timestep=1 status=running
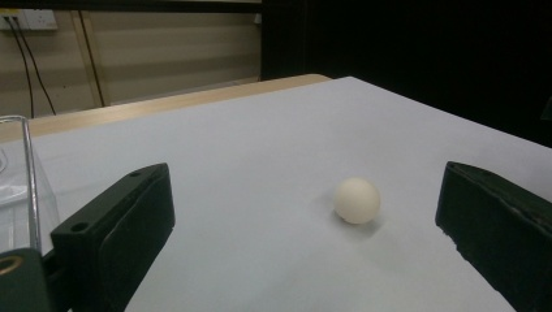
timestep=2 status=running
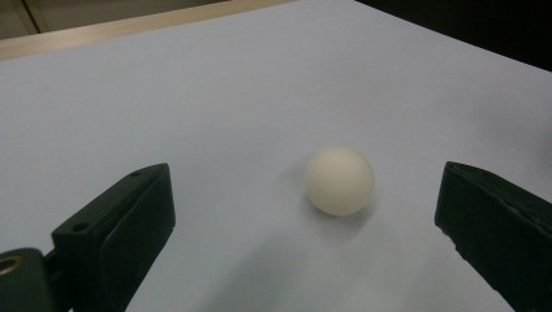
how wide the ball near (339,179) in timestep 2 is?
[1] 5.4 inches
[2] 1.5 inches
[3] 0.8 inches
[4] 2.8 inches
[2] 1.5 inches
